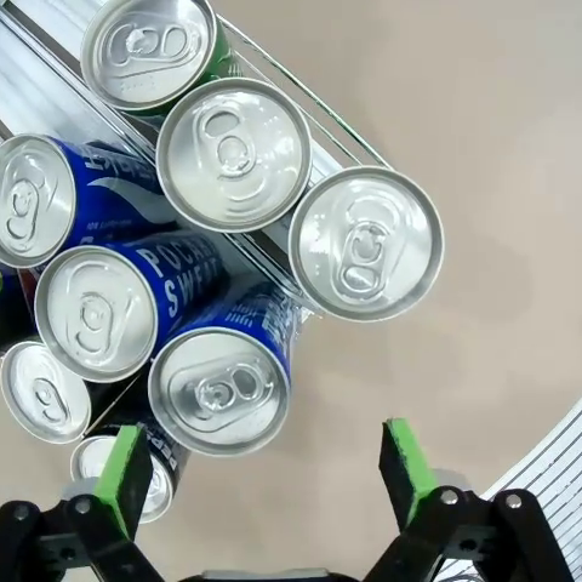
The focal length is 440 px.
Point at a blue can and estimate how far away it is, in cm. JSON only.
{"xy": [220, 378], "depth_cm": 15.2}
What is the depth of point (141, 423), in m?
0.193
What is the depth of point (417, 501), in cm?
9.9
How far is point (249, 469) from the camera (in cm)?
32.0
